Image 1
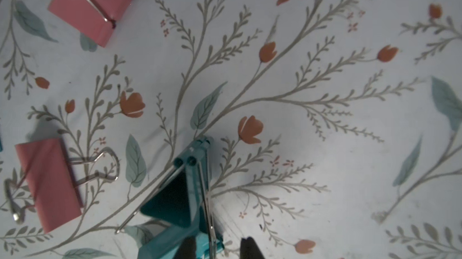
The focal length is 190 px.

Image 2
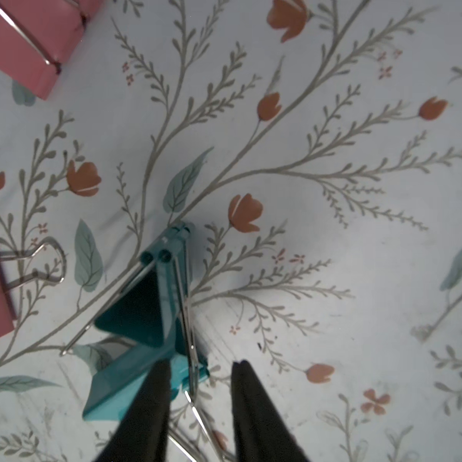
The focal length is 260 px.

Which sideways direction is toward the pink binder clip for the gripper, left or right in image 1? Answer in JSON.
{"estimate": "left"}

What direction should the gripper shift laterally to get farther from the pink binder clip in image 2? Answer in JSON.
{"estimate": "right"}

